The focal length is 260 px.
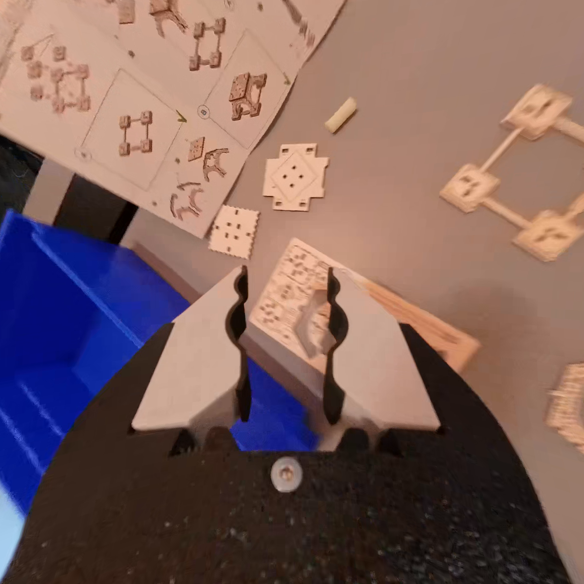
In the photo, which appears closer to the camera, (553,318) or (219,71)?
(553,318)

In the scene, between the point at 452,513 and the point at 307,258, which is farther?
the point at 307,258

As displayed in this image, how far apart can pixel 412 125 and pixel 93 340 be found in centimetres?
40.8

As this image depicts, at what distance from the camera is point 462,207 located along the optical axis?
0.628ft

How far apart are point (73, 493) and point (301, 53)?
30.3cm

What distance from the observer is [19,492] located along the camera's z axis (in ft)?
0.73

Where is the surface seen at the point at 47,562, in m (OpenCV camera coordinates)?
(-0.040, 0.044, 0.041)

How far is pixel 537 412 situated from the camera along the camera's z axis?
0.18 meters

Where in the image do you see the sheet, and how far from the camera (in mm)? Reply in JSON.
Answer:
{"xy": [290, 305], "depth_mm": 236}

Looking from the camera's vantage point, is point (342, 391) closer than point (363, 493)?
No

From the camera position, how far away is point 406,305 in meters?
0.21

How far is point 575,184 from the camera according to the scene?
0.17m

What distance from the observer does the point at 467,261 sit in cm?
19.3

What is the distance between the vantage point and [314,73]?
0.23 meters

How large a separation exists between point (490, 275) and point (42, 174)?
524mm

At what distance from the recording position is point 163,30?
0.18m

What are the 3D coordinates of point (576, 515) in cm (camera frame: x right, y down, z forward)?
(19.3, 15.2, 17.5)

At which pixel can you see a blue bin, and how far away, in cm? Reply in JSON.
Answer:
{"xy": [63, 322], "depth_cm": 29.1}

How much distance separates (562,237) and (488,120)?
9.6 cm
